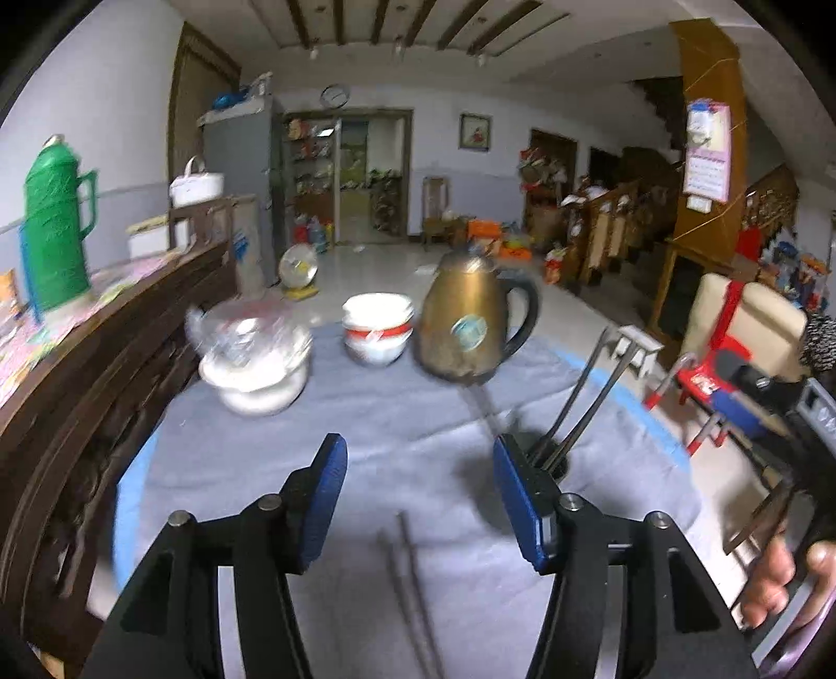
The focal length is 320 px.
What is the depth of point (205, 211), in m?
1.169
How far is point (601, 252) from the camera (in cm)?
280.2
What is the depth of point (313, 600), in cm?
23.3
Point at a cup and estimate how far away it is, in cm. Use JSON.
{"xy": [552, 460], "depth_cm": 29.1}
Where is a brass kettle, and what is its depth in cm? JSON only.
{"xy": [471, 324], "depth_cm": 50.0}
